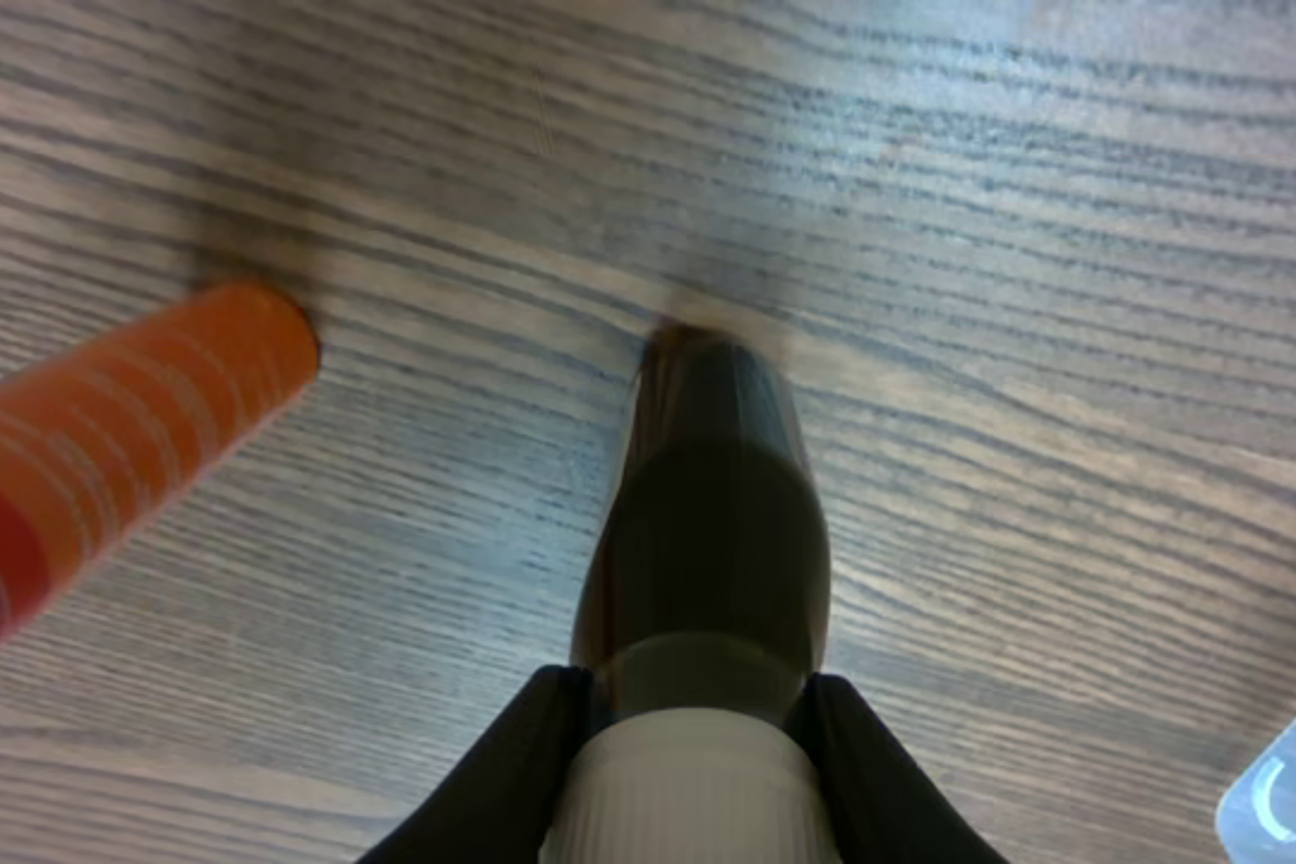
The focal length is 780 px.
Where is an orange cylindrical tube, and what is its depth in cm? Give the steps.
Pixel: (114, 469)
Edges: (4, 379), (130, 530)
Size in pixels = sqrt((130 - 4)**2 + (530 - 379)**2) = 197 px
Physical size ~ 2.6 cm
Depth = focal length * physical size / size in pixels = 780 * 2.6 / 197 = 10.3 cm
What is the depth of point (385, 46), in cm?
13.4
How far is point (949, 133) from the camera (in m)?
0.137
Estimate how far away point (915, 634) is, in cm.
18.4
